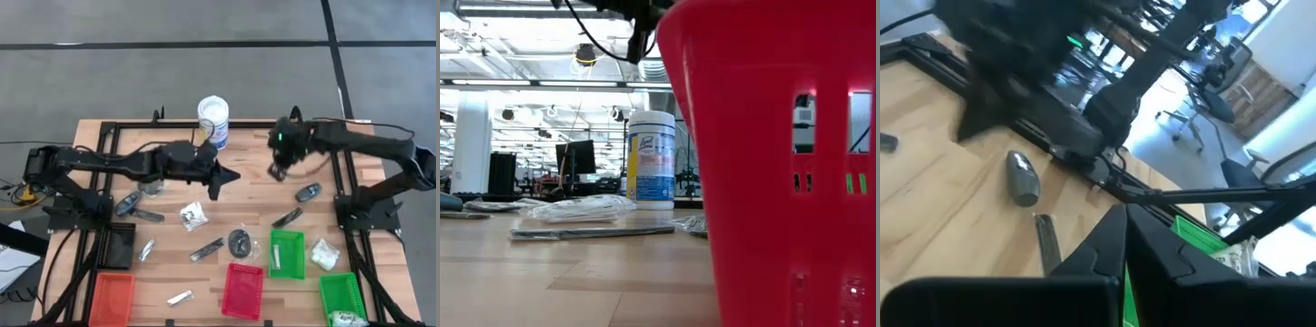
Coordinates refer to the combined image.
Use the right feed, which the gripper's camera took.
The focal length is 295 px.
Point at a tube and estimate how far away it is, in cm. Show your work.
Location: (1022, 177)
Opposite edges: (1006, 179), (1037, 177)
Span in the image = sqrt((1037 - 1006)^2 + (179 - 177)^2) = 31 px
Real span ≈ 4.9 cm
Depth = focal length * real span / span in the image = 295 * 4.9 / 31 = 46.6 cm
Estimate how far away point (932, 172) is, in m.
0.40
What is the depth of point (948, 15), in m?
0.18
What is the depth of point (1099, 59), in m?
2.85
